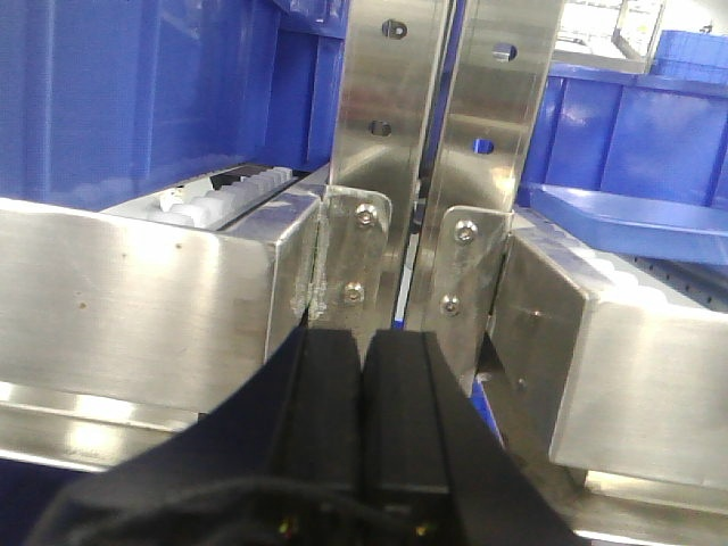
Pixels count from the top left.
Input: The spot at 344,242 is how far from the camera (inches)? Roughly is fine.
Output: 13 in
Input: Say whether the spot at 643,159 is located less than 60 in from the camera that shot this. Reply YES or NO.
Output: YES
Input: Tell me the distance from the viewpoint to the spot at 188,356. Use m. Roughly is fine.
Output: 0.21 m
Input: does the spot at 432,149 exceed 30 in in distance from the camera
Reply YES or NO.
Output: NO
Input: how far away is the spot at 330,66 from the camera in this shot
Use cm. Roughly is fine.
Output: 63 cm
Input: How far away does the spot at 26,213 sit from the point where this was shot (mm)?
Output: 198 mm
